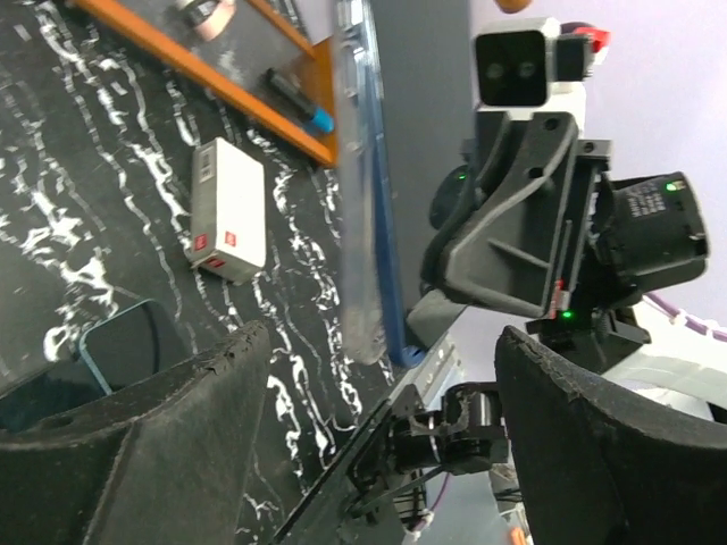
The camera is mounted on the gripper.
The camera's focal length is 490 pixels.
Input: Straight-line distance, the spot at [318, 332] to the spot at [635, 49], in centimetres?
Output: about 53.1 centimetres
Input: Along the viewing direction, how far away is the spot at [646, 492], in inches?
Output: about 2.4 inches
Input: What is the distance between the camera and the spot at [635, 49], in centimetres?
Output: about 60.4 centimetres
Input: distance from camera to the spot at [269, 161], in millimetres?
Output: about 550 millimetres
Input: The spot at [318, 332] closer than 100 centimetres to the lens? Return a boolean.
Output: true
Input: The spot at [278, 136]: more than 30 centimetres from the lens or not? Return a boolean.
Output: true
